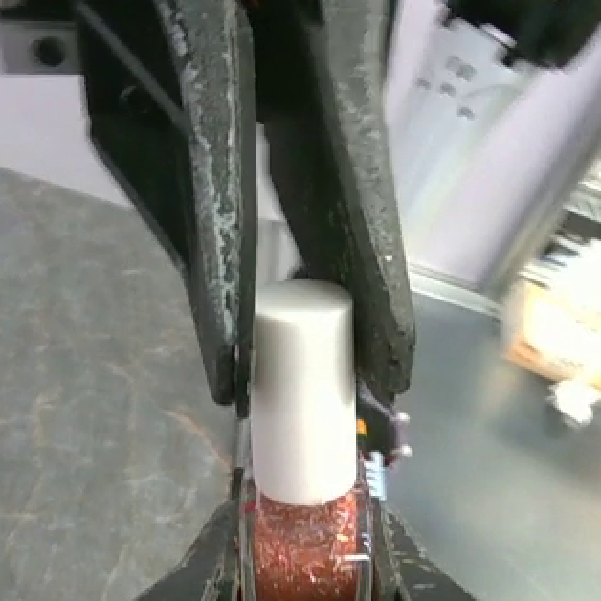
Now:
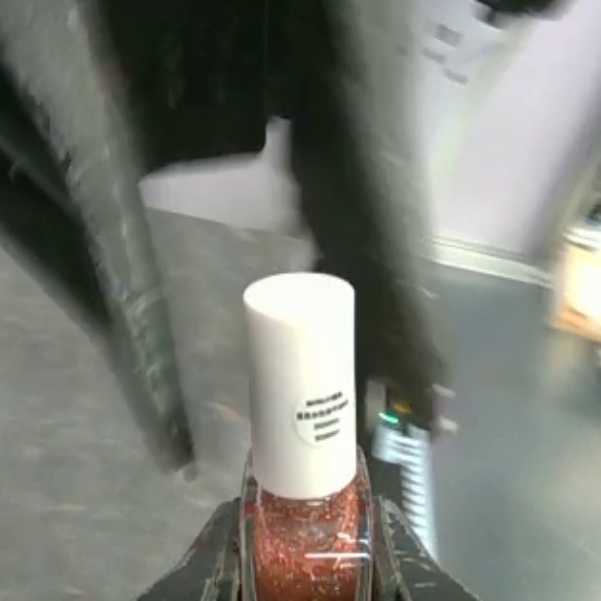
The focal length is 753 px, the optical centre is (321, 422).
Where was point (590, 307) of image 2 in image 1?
[541, 342]
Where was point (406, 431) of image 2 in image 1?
[367, 453]
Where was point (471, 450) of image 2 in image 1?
[422, 478]
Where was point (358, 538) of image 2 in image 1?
moved
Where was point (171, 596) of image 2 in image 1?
on the gripper
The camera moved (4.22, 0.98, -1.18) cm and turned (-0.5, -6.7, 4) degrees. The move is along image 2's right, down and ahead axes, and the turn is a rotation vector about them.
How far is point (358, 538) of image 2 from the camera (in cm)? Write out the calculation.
Match in image 1: it moved, so can't triangulate
Estimated depth ≈ 11.0 cm
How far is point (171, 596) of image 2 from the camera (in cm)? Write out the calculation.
Match in image 1: it moves with the camera, so can't triangulate
Estimated depth ≈ 9.7 cm
